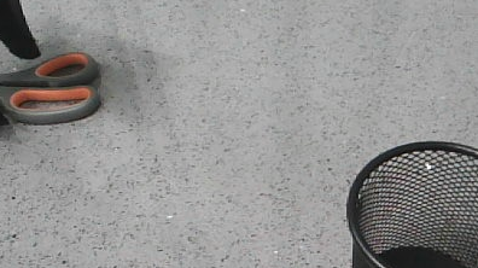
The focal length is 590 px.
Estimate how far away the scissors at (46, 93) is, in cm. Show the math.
Actual span: about 7.6 cm
Edge pixels: (2, 107), (97, 78)
Span in the image = sqrt((97 - 2)^2 + (107 - 78)^2) = 99 px
Distance = focal length * actual span / span in the image = 590 * 7.6 / 99 = 45.3 cm
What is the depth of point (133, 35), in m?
0.534
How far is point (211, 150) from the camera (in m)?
0.436
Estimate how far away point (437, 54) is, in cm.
49.6
